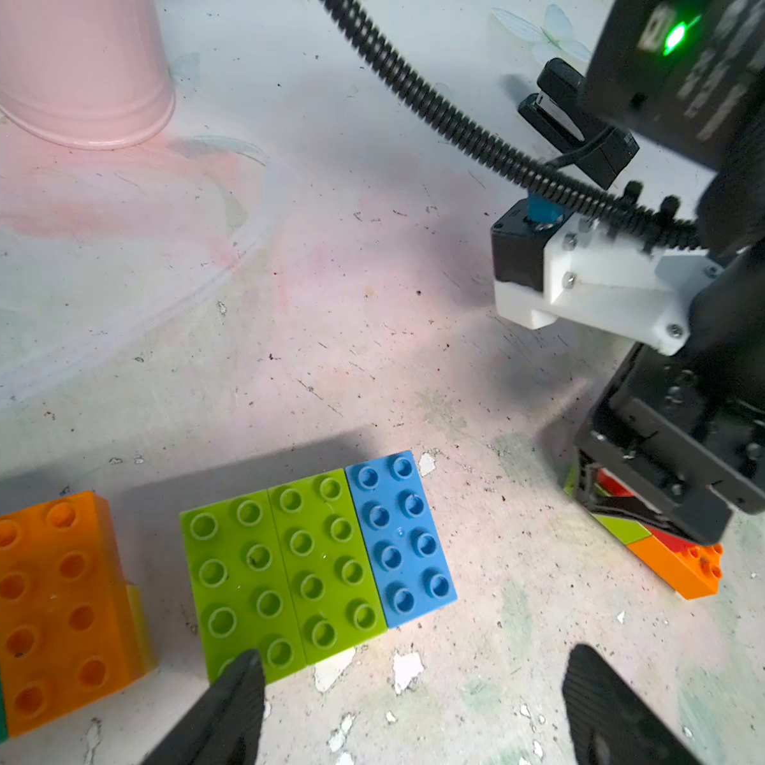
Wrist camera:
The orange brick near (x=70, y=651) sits 13.6 cm from the camera.
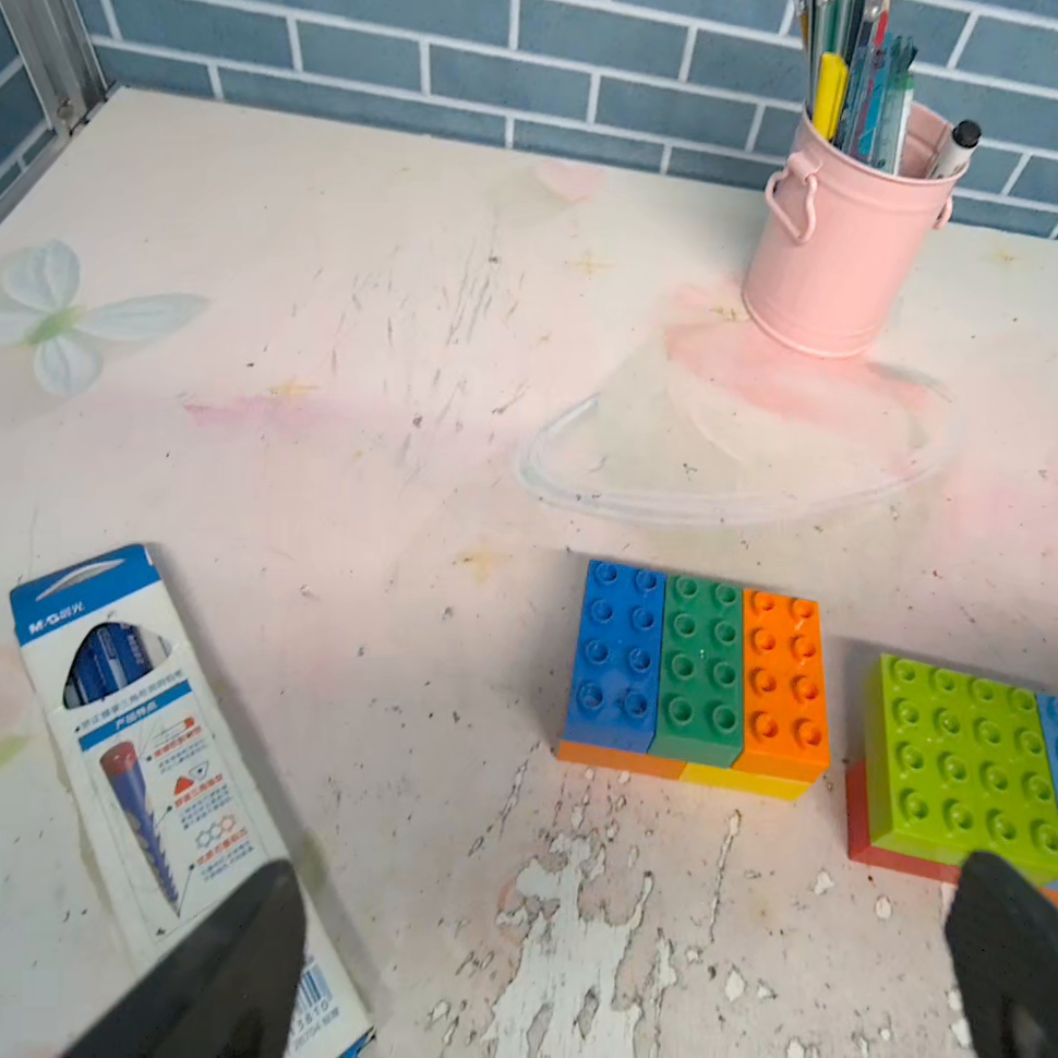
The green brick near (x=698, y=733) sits 26.3 cm from the camera.
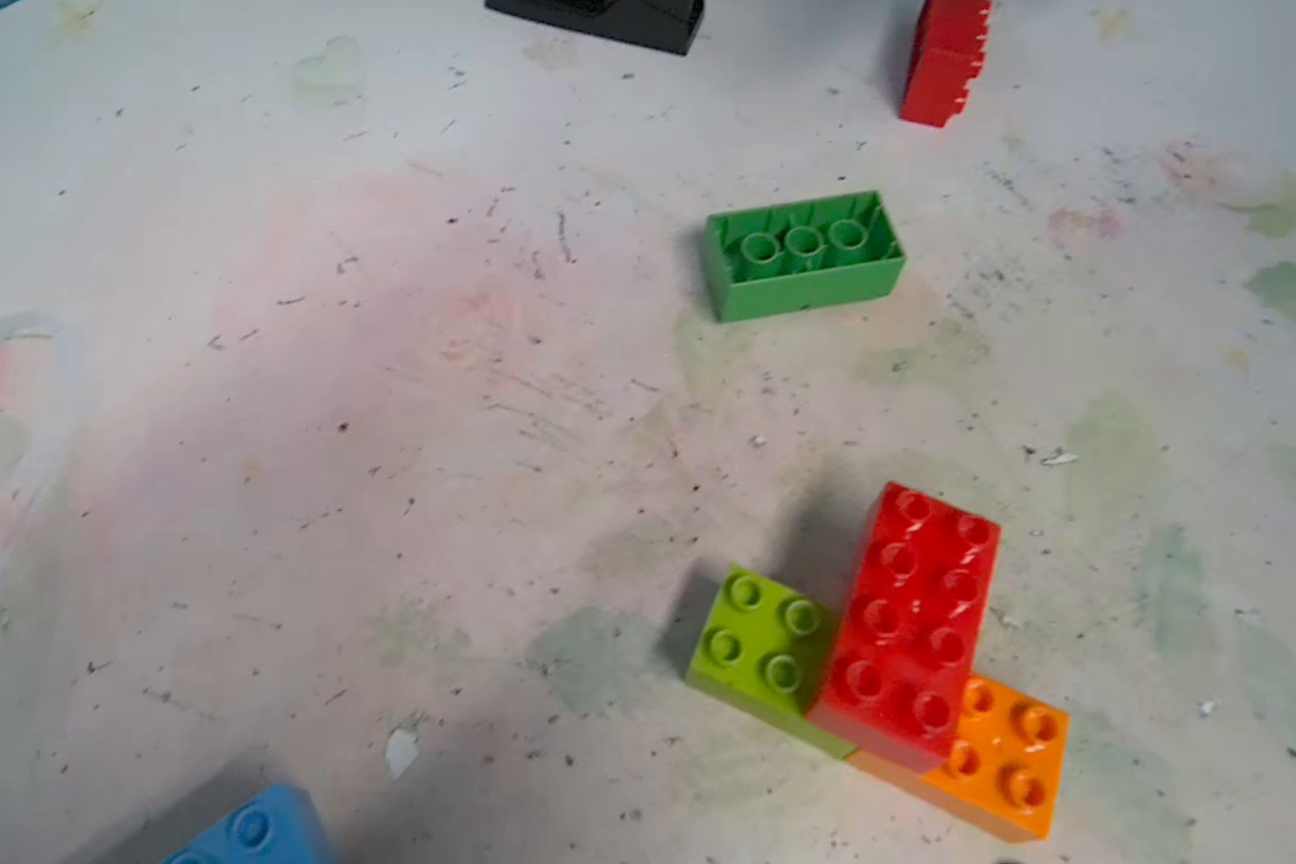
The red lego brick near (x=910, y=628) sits 19.6 cm from the camera.
